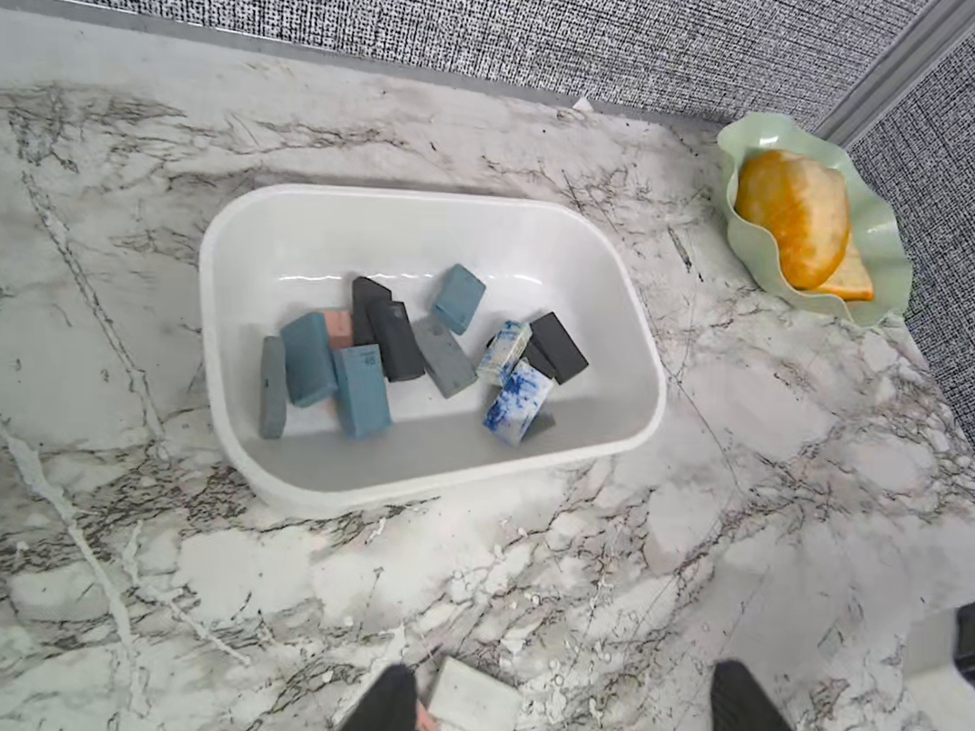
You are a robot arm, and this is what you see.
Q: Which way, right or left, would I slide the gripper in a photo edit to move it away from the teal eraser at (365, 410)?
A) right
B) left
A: A
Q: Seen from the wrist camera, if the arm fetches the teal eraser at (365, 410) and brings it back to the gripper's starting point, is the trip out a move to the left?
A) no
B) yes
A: B
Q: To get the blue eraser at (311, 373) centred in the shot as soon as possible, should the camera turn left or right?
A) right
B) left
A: B
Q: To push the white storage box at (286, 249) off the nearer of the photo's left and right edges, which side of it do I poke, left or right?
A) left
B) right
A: B
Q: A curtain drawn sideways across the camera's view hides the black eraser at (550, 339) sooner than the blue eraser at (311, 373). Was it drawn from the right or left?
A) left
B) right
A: B
